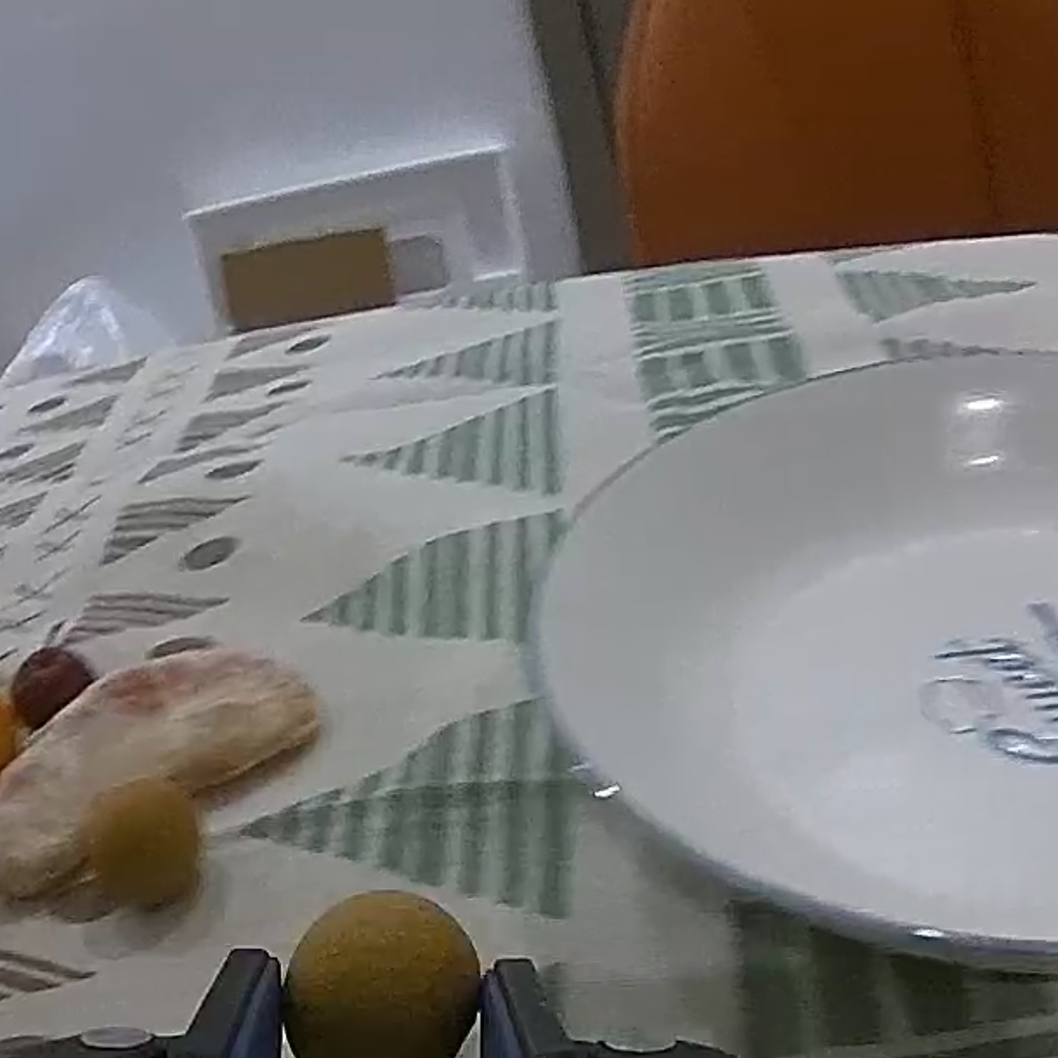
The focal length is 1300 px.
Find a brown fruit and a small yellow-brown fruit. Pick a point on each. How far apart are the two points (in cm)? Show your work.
Brown fruit: at (49, 675), depth: about 33.4 cm
Small yellow-brown fruit: at (144, 840), depth: about 27.0 cm
Difference across the image: about 5.1 cm
Depth difference = 33.4 - 27.0 = 6.4 cm
Total distance = sqrt(difference across the image^2 + depth difference^2) = sqrt(5.1^2 + 6.4^2) = 8.2 cm
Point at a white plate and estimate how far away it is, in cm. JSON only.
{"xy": [992, 659], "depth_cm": 26.5}
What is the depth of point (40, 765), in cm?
30.4
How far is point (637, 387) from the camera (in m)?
0.42
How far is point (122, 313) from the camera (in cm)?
174.2
